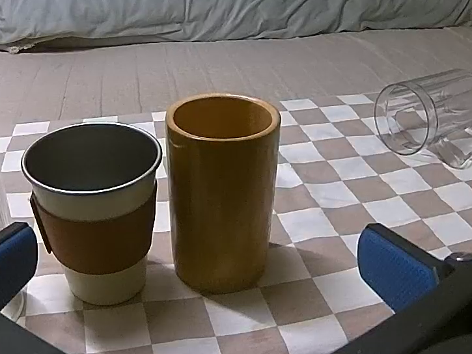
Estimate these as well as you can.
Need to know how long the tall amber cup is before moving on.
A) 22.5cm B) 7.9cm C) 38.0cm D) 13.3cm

D

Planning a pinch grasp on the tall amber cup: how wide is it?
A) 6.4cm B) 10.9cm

A

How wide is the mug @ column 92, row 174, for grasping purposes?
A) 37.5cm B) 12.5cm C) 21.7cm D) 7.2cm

D

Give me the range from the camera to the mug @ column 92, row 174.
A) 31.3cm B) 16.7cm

A

